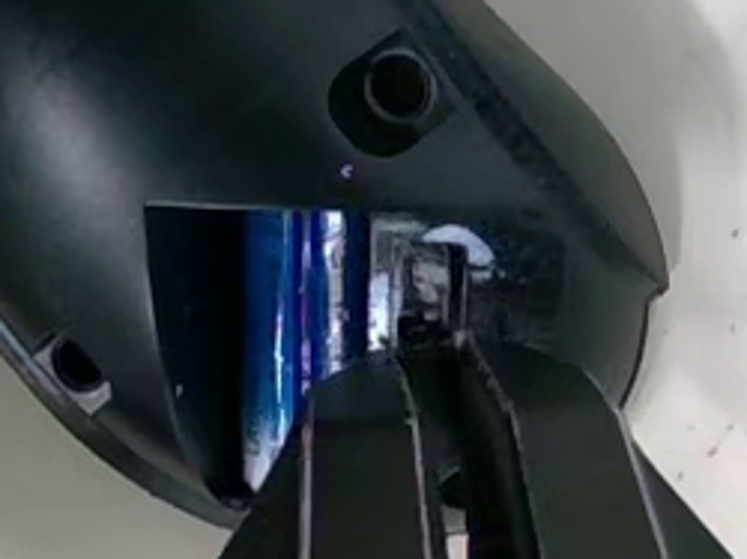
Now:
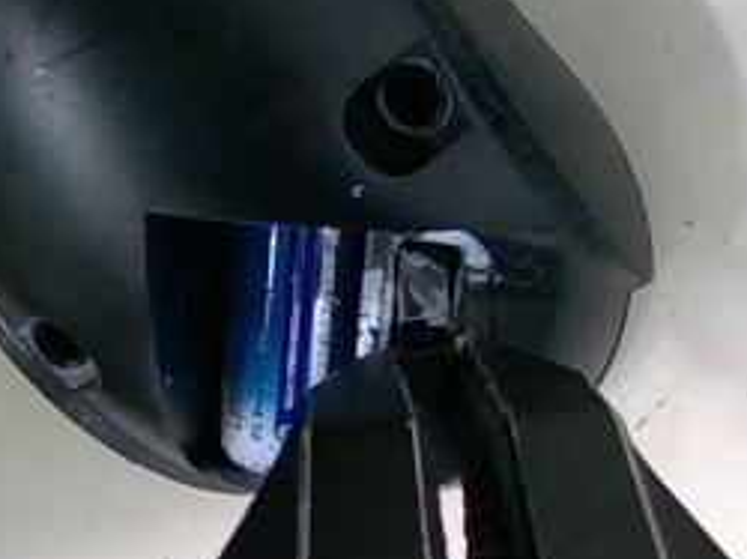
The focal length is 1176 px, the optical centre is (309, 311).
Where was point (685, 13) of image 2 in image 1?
[697, 26]
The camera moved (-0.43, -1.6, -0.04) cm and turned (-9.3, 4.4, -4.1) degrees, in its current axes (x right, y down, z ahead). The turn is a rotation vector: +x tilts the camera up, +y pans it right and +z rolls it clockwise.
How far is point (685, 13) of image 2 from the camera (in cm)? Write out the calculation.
In image 1: (697, 26)
Lens distortion: small
With the camera's turn undone = (697, 26) rotated by (9.3, -4.4, 4.1) degrees = (643, -150)
Disparity in y = -150 - 13 = -163 px
Pixels from centre = -150 - 311 = -461 px
Depth = (focal length * move down - pixels from centre * move ahead) / disparity = (1176 * (-1.6) - (-461) * (-0.04)) / (-163) = (-1881.6 - 18.44) / (-163) = -1900.04 / (-163) = 11.7 cm
